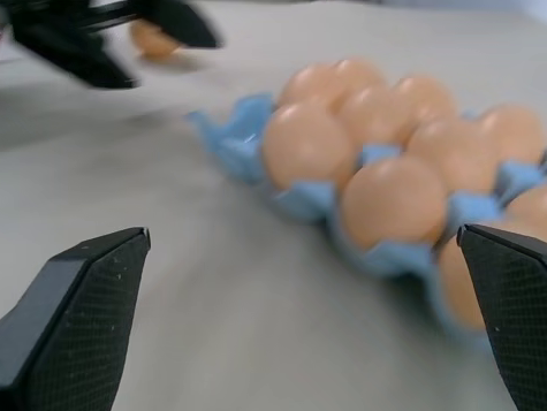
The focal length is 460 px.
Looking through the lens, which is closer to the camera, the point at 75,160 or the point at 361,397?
the point at 361,397

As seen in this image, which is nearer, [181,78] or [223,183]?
[223,183]

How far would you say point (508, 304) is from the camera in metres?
0.08

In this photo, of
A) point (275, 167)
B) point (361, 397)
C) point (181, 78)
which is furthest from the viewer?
point (181, 78)

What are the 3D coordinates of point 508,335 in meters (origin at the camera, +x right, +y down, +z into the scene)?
(0.043, 0.024, 0.081)

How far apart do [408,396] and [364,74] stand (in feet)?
0.64

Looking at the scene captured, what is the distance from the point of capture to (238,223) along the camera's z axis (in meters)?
0.22

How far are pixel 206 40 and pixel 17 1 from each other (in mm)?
112

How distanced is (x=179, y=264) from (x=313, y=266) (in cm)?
5.8

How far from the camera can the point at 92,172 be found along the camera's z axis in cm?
24.2

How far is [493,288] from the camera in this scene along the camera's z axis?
0.09 m

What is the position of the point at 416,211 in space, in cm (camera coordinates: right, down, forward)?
(5.2, 0.2, 16.6)

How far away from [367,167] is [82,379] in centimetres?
13.8

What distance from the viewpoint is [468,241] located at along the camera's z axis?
0.10 meters

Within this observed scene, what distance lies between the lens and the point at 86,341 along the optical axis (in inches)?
2.74

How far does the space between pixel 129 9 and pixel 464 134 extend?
0.23 meters

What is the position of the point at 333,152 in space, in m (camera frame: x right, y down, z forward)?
(0.026, -0.023, 0.199)

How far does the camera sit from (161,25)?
0.31 meters

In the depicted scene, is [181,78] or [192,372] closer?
[192,372]

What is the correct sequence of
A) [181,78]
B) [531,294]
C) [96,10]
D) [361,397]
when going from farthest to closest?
[181,78] → [96,10] → [361,397] → [531,294]

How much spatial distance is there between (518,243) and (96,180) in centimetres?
20.7

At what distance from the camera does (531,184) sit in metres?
0.20

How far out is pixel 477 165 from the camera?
19.7cm
